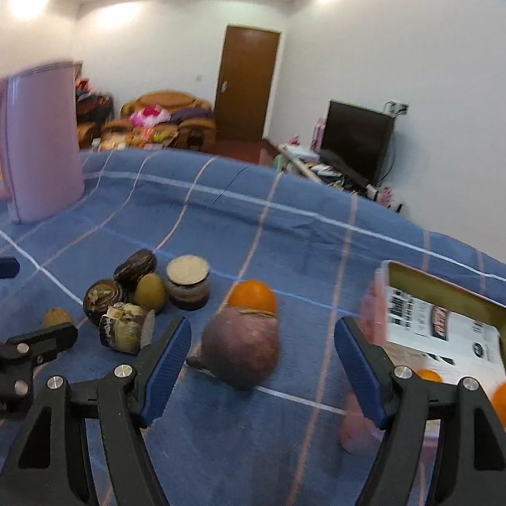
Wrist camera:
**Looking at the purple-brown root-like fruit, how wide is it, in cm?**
4.3

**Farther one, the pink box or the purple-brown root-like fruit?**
pink box

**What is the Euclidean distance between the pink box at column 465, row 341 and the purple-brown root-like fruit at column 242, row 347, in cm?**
23.3

